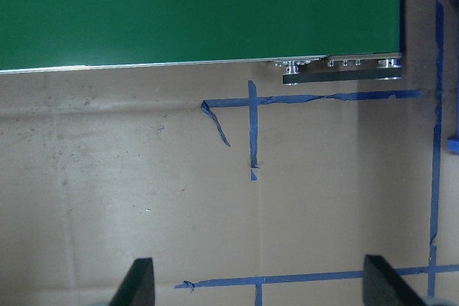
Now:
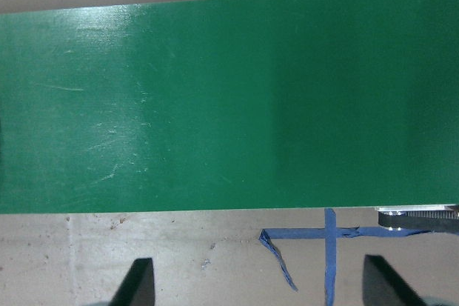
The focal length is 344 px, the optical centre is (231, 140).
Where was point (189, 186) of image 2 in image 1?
[145, 45]
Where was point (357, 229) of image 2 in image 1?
[272, 97]
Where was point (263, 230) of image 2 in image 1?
[204, 101]
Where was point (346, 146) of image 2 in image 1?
[253, 15]
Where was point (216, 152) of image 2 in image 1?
[164, 20]
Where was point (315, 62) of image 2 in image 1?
out of view
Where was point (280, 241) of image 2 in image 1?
[216, 109]
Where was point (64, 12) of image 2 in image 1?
out of view
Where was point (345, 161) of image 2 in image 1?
[253, 25]
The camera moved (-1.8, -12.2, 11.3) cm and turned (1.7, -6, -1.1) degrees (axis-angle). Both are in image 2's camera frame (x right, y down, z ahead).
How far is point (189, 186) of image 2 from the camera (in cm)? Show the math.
In image 1: (145, 45)
Lens distortion: small
Corrected for the turn = (145, 45) rotated by (-1.7, 6, 1.1) degrees = (185, 56)
Disparity in y = 56 - 186 = -130 px
Pixels from centre = 56 - 140 = -84 px
Depth = (focal length * move down - pixels from centre * move ahead) / disparity = (344 * (-12.2) - (-84) * 11.3) / (-130) = (-4196.8 - (-949.2)) / (-130) = -3247.6 / (-130) = 25.0 cm
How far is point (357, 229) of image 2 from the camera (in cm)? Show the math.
In image 1: (272, 97)
Lens distortion: small
Corrected for the turn = (272, 97) rotated by (-1.7, 6, 1.1) degrees = (310, 108)
Disparity in y = 108 - 229 = -121 px
Pixels from centre = 108 - 140 = -32 px
Depth = (focal length * move down - pixels from centre * move ahead) / disparity = (344 * (-12.2) - (-32) * 11.3) / (-121) = (-4196.8 - (-361.6)) / (-121) = -3835.2 / (-121) = 31.7 cm
